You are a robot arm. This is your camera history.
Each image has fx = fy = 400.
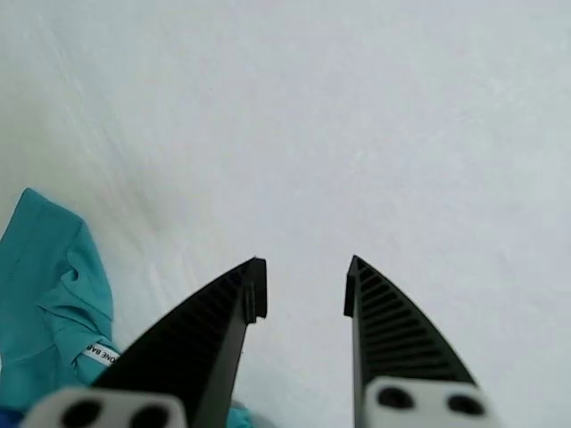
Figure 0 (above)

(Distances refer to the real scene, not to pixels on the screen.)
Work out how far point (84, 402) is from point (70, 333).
Roughly 24.0 centimeters.
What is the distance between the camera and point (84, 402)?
I'd estimate 7.4 centimeters.
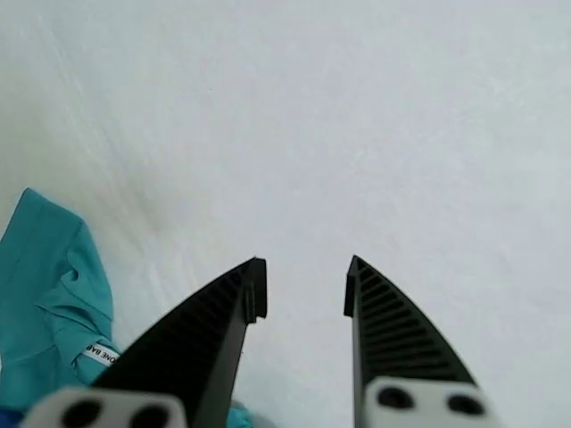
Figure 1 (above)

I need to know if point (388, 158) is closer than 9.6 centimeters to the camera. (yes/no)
no
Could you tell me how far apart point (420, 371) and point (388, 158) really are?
About 17.1 centimeters, straight-line.
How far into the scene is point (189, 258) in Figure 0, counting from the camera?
Approximately 26.4 centimeters.
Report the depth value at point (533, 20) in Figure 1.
I'd say 21.2 centimeters.
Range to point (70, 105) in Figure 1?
I'd estimate 25.0 centimeters.
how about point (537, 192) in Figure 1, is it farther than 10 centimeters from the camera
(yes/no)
yes
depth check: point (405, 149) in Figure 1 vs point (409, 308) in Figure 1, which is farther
Point (405, 149) in Figure 1 is further away.
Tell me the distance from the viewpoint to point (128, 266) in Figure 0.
Roughly 26.9 centimeters from the viewpoint.
